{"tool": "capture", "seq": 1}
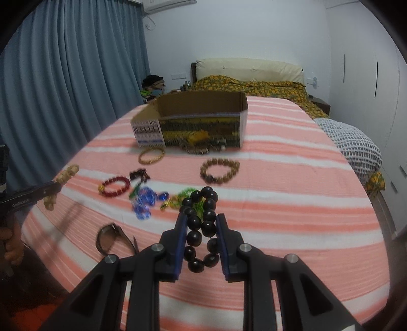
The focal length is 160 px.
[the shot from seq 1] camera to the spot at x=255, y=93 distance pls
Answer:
1.76 m
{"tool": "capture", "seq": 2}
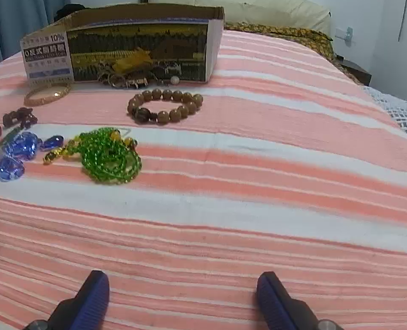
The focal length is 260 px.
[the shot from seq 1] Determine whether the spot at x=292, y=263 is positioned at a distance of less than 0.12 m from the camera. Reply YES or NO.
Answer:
YES
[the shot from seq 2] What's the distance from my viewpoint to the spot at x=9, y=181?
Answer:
0.17 m
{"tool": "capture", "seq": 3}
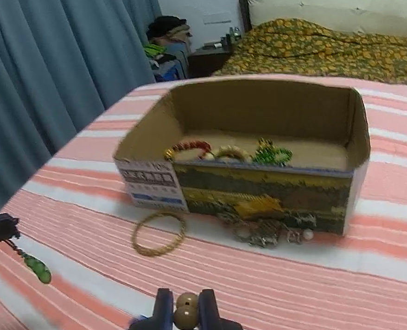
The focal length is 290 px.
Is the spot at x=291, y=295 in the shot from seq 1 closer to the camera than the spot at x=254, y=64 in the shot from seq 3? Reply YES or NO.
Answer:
YES
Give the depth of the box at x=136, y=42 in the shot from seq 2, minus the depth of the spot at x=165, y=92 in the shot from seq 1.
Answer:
-2.19 m
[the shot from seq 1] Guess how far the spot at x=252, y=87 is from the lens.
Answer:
1.85 m
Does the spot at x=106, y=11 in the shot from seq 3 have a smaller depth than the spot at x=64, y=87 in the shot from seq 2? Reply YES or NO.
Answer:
NO
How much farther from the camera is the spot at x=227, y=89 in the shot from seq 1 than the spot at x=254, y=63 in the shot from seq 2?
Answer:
1.41 m
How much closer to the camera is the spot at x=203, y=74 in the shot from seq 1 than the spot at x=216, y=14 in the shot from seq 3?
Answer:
0.37 m
